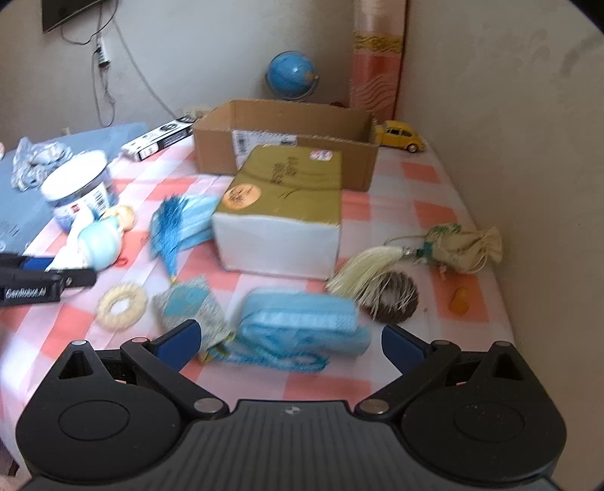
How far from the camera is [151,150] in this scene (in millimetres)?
414

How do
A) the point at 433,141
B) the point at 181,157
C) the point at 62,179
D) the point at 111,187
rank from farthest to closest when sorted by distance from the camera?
the point at 433,141 > the point at 181,157 > the point at 111,187 > the point at 62,179

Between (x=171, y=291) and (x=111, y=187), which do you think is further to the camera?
(x=111, y=187)

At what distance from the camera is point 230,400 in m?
0.158

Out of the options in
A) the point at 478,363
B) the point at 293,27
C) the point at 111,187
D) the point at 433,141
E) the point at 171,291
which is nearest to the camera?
the point at 478,363

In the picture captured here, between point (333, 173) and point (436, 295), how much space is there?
14.0 centimetres

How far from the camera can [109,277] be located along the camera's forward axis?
0.228 metres

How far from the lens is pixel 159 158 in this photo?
41.1 cm

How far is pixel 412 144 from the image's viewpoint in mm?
422

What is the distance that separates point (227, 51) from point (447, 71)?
3.544 feet

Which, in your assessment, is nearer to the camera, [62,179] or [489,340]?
[489,340]

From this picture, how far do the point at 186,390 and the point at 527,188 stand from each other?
11.76 inches

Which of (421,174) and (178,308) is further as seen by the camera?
(421,174)

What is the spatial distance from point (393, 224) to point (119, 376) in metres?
0.278

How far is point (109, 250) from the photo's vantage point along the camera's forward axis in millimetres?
219

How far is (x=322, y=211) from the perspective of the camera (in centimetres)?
20.1

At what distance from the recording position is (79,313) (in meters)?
0.196

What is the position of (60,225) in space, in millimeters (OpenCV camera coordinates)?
(-297, -43, 267)

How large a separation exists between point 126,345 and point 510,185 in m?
0.335

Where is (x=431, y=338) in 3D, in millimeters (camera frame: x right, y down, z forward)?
(105, 61, 190)

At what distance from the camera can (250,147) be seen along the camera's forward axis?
31.0 cm

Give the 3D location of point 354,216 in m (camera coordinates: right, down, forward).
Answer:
(0.065, -0.045, 0.294)

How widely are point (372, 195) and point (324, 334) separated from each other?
8.39 inches
